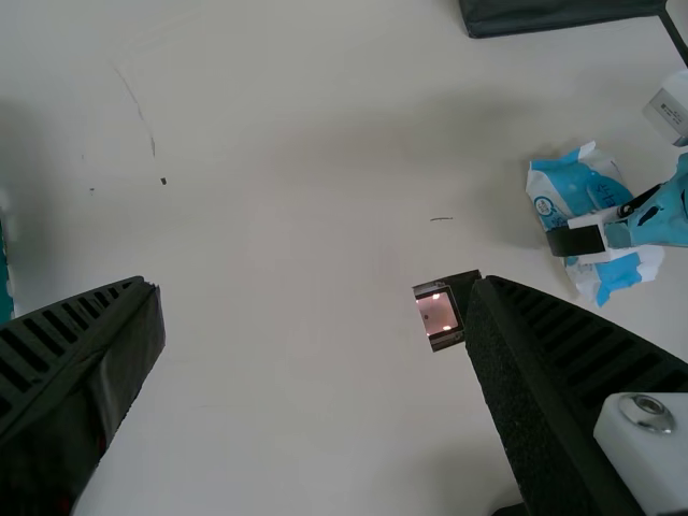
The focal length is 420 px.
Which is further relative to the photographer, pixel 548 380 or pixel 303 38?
pixel 303 38

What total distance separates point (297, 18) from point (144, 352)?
1.399 ft

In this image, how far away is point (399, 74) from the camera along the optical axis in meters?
0.44

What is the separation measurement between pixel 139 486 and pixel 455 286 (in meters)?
0.30

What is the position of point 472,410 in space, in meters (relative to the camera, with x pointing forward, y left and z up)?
(0.362, -0.111, -0.138)

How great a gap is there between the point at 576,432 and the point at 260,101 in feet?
1.30

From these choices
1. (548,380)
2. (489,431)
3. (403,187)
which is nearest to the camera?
(548,380)

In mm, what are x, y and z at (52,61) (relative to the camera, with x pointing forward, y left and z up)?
(376, 264, 171)

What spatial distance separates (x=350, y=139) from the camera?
1.345ft

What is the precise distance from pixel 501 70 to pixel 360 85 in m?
0.17

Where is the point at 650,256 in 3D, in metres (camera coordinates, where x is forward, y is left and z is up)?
(0.385, -0.285, -0.005)

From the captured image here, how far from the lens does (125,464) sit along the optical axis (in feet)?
1.00

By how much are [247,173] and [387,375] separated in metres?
0.22

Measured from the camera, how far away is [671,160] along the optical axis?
1.561 ft

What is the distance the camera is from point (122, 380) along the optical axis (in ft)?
0.30

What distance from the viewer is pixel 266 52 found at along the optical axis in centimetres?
41.8

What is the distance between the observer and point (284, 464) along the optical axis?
12.75 inches

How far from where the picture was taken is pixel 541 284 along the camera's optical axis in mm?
407

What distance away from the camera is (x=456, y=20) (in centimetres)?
47.5

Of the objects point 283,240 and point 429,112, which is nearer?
point 283,240

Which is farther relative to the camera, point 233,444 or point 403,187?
point 403,187

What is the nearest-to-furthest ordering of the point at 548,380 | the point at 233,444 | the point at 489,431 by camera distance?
the point at 548,380 → the point at 233,444 → the point at 489,431

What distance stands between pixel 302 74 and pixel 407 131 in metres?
0.12
